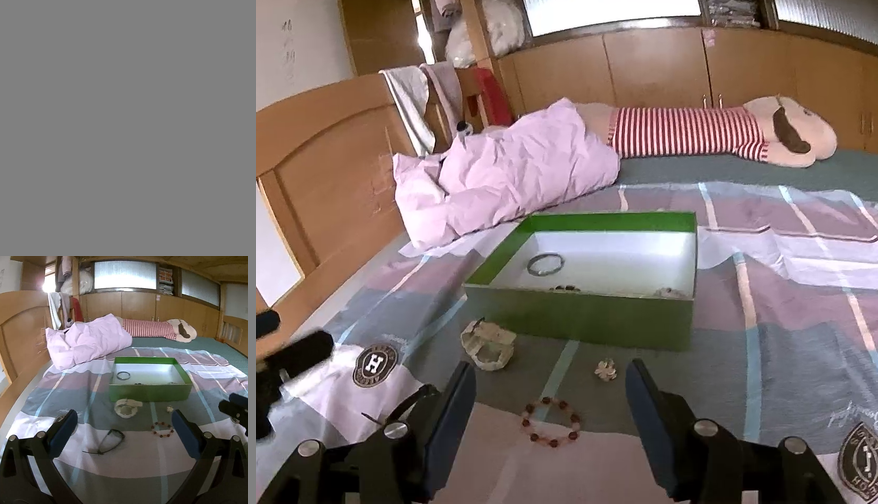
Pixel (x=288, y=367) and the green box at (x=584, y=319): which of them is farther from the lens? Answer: The green box at (x=584, y=319).
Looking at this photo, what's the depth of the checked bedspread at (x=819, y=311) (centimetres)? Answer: 30.1 cm.
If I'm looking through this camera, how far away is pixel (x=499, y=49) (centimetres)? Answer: 113.8 cm.
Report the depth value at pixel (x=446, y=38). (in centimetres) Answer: 120.2 cm.
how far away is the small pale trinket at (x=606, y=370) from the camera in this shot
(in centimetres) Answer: 30.6 cm.
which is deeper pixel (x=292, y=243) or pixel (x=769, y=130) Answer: Pixel (x=769, y=130).
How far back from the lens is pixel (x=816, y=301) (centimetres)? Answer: 31.7 cm.
